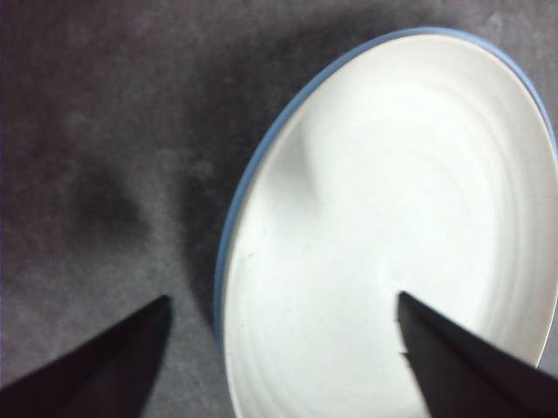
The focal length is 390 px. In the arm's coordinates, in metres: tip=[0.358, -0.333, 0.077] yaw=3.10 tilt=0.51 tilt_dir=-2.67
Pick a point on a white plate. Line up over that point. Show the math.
White plate: pixel (410, 200)
Going straight down, the gripper lands at: (245, 273)
Error right in the image ~ 0.086 m
Error up in the image ~ 0.025 m
Image right, in the arm's axes = (cos(yaw), sin(yaw)) = (cos(3.10), sin(3.10)) = (-0.999, 0.042)
Image up, in the arm's axes = (-sin(yaw), cos(yaw)) = (-0.042, -0.999)
Move = error right * image right + error up * image up = 0.086 * (-0.999, 0.042) + 0.025 * (-0.042, -0.999) = (-0.087, -0.021) m
New position = tip + move = (0.358, -0.333) + (-0.087, -0.021) = (0.271, -0.354) m
Distance to move = sqrt((-0.087)**2 + (-0.021)**2) = 0.089 m
Lined up to begin with (within 0.02 m)? 0.089 >= 0.02, so no
